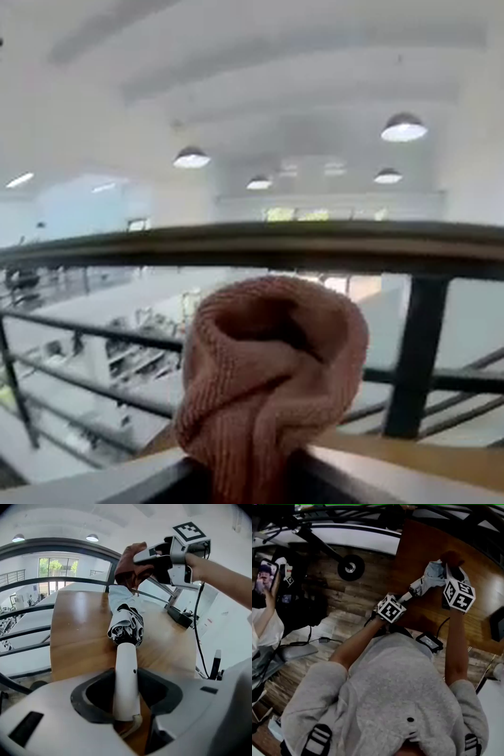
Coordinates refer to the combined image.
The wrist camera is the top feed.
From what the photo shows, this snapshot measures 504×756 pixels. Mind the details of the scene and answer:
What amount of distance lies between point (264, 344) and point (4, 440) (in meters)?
1.73

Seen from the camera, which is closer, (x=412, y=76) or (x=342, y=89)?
(x=412, y=76)

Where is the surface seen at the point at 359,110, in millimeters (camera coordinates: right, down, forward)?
(1888, -2581, 4872)

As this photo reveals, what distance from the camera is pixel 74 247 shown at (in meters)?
0.62

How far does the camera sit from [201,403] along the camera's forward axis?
0.08m

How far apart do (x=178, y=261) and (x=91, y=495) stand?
0.48m

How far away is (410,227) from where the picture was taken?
371 millimetres

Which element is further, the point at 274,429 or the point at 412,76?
the point at 412,76

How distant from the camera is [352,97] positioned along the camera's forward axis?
4.53 meters

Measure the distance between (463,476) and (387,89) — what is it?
17.245 ft

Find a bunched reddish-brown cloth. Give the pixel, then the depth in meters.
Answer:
[264,400], 0.082 meters

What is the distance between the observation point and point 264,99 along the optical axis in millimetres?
4858

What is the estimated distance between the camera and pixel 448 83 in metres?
3.69

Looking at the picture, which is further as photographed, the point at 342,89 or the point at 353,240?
the point at 342,89

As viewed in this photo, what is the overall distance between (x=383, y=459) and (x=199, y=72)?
16.558 ft

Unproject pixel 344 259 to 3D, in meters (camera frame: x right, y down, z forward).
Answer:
(0.135, 0.009, 0.408)

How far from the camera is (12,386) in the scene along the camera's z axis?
922 millimetres

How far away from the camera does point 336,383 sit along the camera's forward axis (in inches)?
3.42
